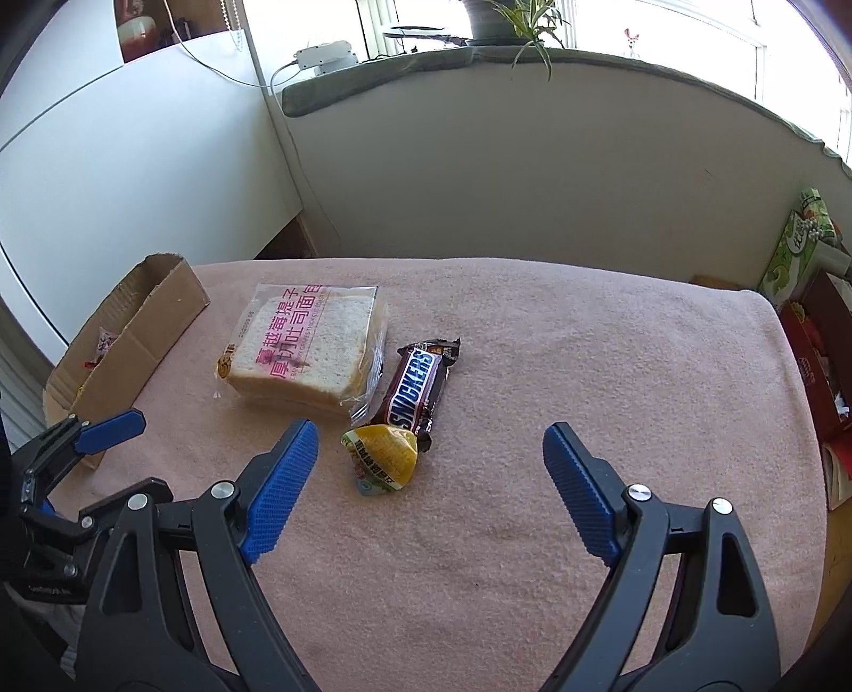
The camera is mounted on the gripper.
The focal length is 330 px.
To fit around the yellow candy at (383, 450), the fingers should spread 3.6 centimeters.
Of the yellow candy at (383, 450) and the cardboard box at (152, 306), the camera is farther from the cardboard box.
The picture puts the bread packet at (303, 344) at a depth of 19.7 centimeters.
